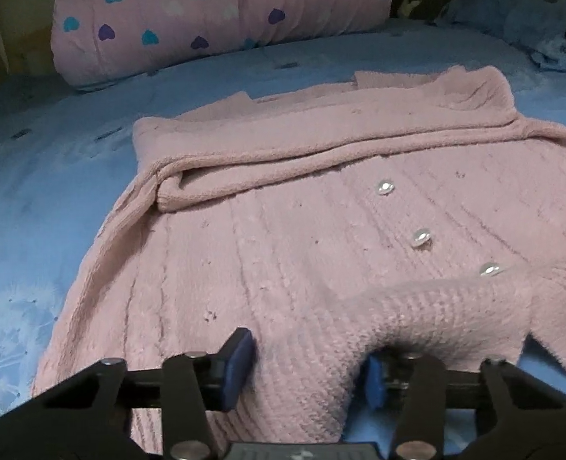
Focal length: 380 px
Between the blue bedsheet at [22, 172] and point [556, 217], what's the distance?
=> 63.5 cm
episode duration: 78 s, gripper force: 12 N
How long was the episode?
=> The episode lasted 78 s.
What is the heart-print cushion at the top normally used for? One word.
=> Sleeping
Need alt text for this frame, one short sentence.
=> A pink knit garment with pearl-like buttons lies on blue fabric in front of a black gripper.
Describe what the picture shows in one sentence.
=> A wrist-camera view of a partly folded pink knit garment on a blue cover, with a heart-patterned pillow behind it and dark gripper fingers at the bottom edge.
